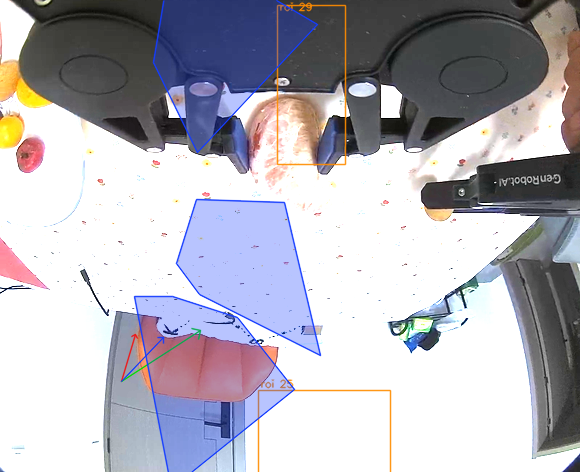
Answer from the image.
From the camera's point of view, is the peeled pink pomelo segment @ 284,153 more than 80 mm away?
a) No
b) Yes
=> b
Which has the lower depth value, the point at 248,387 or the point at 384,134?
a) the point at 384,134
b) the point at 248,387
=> a
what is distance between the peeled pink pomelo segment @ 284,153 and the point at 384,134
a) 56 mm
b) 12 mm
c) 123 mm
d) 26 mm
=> a
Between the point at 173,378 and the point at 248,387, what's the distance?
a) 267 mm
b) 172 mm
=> a
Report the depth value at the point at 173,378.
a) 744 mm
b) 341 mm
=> a
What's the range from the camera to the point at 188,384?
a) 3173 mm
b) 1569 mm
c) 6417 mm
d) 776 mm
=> d
